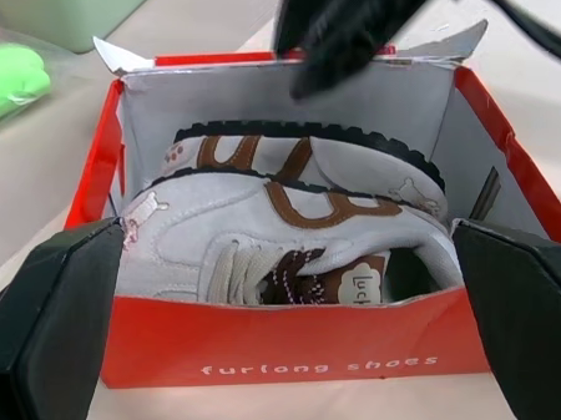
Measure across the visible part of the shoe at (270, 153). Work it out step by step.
Real size: about 13.5 cm
Edge pixels: (175, 138), (442, 182)
Size in the image = sqrt((442 - 175)^2 + (182 - 138)^2) = 271 px
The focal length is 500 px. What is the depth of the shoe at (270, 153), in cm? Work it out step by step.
Distance = focal length * real size / size in the image = 500 * 13.5 / 271 = 24.9 cm
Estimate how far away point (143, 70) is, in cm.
25.8
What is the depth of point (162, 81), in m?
0.262
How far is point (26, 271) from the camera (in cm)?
7.1
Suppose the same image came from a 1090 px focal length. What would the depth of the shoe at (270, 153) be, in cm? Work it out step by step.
Distance = focal length * real size / size in the image = 1090 * 13.5 / 271 = 54.3 cm
